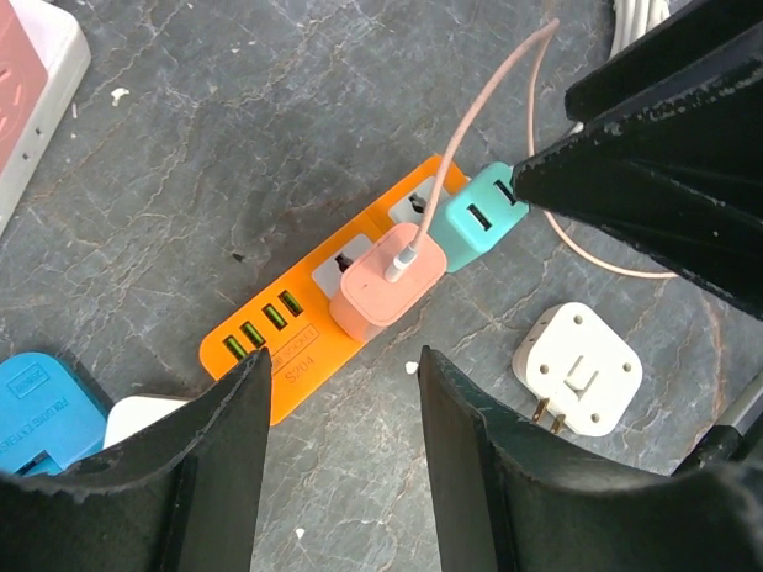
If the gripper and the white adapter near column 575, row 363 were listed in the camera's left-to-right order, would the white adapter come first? No.
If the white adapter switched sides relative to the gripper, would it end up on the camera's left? Yes.
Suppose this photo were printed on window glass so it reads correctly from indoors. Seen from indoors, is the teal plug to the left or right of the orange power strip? Right.
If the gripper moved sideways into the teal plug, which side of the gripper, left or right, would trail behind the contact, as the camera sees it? Left.
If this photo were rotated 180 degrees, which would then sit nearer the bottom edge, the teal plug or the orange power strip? The teal plug.
